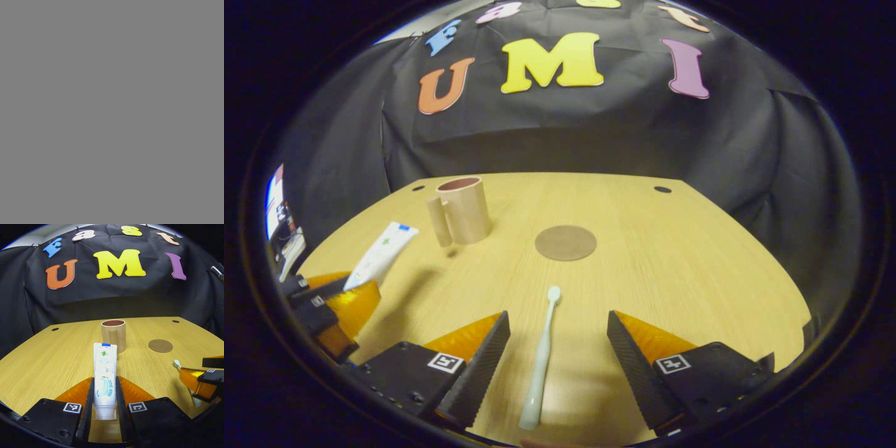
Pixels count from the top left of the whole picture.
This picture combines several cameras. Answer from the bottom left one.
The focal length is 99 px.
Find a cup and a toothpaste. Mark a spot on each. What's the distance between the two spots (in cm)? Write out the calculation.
Cup: at (114, 331), depth ≈ 24.1 cm
Toothpaste: at (104, 373), depth ≈ 13.3 cm
Offset across the image ≈ 7.7 cm
Depth offset = 24.1 - 13.3 = 10.8 cm
Straight-line distance = √(offset across the image² + depth offset²) = √(7.7² + 10.8²) = 13.3 cm
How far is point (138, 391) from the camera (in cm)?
9.9
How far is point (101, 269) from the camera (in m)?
0.516
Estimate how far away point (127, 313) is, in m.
0.639
